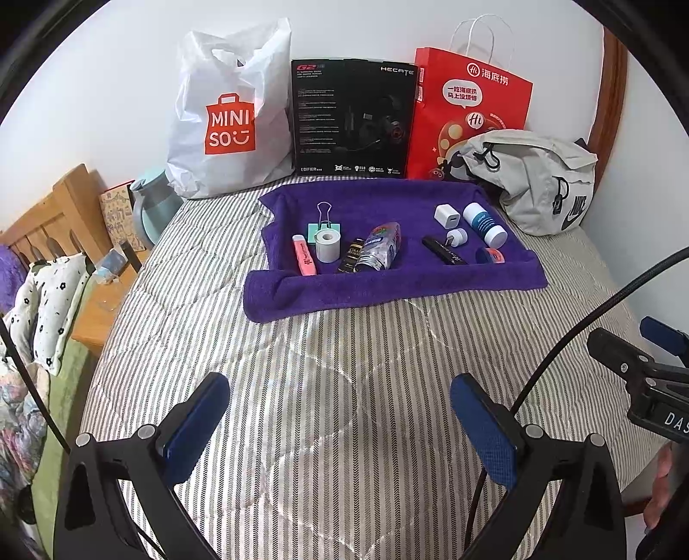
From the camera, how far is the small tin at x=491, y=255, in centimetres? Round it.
30 cm
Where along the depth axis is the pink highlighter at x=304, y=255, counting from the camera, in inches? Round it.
12 in
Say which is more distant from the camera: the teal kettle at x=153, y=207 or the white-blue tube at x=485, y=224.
the teal kettle
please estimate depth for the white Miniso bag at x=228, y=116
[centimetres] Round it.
31 cm
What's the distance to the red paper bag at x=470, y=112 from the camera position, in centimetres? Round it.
33 cm
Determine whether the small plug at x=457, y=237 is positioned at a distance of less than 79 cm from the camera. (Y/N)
Y
